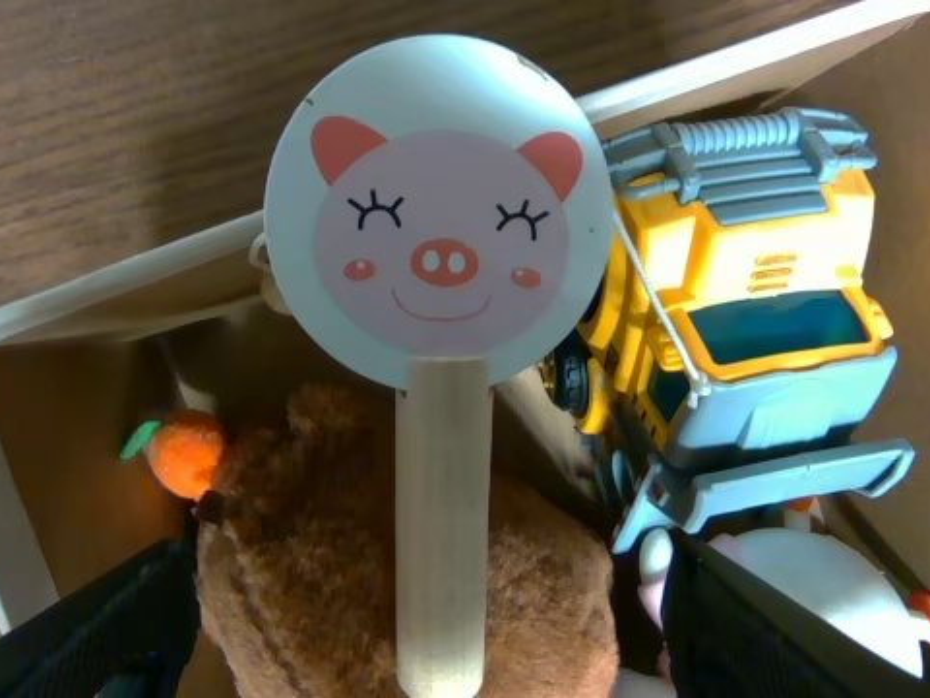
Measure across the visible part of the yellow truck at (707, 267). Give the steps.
True span: about 7.5 cm
Opposite edges: (689, 124), (739, 509)
Span in pixels = sqrt((739 - 689)^2 + (509 - 124)^2) = 388 px
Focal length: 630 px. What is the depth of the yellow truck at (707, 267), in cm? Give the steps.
Distance = focal length * true span / span in pixels = 630 * 7.5 / 388 = 12.2 cm
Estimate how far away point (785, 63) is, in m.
0.107
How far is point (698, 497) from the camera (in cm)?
12.2
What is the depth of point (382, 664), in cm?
11.8
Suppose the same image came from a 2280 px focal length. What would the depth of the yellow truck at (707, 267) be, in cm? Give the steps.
Distance = focal length * true span / span in pixels = 2280 * 7.5 / 388 = 44.1 cm
